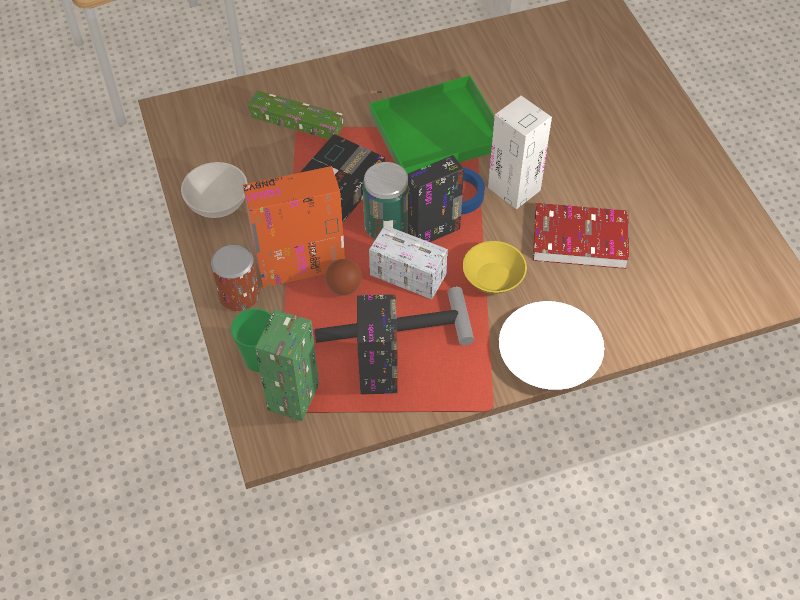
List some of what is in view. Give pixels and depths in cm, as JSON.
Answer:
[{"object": "box", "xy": [377, 344], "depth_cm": 179.4}]

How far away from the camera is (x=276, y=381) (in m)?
1.808

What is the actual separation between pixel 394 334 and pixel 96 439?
115.6 cm

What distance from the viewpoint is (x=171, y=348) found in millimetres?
2807

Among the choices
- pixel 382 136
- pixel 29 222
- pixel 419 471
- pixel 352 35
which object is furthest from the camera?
pixel 352 35

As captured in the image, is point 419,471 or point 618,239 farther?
point 419,471

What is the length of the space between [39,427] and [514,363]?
1.309 m

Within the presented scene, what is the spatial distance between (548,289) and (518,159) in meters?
0.245

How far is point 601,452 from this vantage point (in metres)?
2.637

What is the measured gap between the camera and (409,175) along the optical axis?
198.2 cm

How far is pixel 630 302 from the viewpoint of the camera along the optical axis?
2.035 meters

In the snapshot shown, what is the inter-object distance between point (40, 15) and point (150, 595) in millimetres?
1974

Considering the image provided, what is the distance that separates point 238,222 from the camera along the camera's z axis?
214.5cm

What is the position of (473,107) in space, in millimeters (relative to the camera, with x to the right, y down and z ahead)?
(152, -398, 2311)

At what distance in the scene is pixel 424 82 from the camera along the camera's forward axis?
236.1 cm

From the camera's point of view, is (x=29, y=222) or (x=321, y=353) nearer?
(x=321, y=353)

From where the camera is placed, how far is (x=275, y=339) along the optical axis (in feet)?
5.742

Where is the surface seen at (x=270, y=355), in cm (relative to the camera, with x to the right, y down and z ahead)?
(-20.2, 8.7, 174.4)
